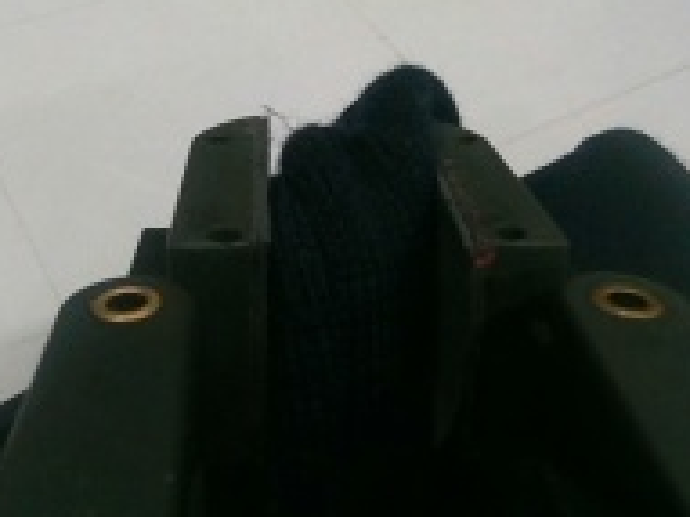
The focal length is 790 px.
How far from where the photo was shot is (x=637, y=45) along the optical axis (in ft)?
0.85

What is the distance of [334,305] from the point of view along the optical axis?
9.1cm

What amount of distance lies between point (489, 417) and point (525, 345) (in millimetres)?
10

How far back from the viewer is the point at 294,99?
218 mm

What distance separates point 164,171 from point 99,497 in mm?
149

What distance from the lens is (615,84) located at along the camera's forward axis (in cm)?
24.5

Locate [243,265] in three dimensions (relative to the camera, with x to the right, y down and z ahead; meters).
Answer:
(-0.011, 0.001, 0.082)

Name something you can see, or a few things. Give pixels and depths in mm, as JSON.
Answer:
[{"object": "dark knit", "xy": [377, 131], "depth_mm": 106}]

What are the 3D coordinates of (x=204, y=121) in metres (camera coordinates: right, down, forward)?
(-0.038, -0.037, 0.208)

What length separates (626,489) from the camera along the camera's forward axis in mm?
62

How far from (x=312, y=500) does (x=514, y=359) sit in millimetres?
29

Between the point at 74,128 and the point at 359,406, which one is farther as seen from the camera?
the point at 74,128

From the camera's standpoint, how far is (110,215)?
18.4cm

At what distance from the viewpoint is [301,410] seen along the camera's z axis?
0.296 feet

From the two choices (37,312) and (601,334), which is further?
(37,312)

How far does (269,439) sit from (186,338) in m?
0.02

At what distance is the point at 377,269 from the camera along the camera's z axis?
9.3cm

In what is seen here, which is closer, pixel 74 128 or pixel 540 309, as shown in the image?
pixel 540 309
